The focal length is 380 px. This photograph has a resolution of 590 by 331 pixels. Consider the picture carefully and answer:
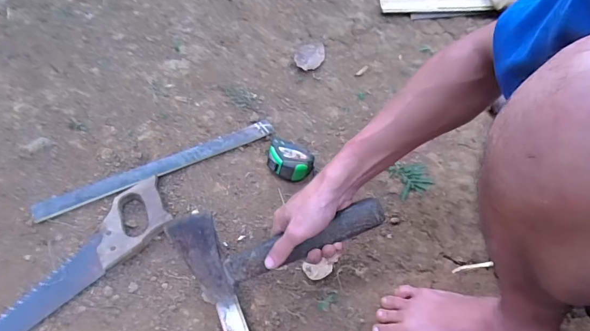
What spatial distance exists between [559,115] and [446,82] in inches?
9.19

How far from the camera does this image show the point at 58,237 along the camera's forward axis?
547 mm

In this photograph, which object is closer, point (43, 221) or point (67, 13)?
point (43, 221)

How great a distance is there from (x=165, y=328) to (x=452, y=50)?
1.601 feet

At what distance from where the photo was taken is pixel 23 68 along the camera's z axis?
727mm

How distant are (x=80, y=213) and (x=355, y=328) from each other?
440mm

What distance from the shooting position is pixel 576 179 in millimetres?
180

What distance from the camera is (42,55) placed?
75.7 cm

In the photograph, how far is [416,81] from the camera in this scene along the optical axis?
0.422 m

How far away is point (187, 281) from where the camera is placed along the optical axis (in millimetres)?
534

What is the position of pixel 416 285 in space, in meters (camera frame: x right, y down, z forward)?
(0.181, 0.179, 0.568)

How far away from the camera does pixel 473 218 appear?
0.637m

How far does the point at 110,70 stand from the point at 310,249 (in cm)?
56.3

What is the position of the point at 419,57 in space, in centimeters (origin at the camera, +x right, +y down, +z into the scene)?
(29.4, -25.4, 88.9)

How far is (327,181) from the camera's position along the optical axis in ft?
1.426

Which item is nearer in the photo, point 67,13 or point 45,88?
point 45,88

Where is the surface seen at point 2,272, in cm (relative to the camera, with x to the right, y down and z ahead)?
(-39.6, 14.6, 50.9)

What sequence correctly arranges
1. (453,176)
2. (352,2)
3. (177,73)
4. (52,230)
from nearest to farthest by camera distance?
1. (52,230)
2. (453,176)
3. (177,73)
4. (352,2)

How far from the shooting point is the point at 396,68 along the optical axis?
867mm

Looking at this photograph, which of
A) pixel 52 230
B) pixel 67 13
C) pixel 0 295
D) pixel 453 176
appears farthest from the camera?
pixel 67 13

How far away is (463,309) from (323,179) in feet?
0.871

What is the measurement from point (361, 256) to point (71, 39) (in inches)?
29.26

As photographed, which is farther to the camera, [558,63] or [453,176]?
[453,176]
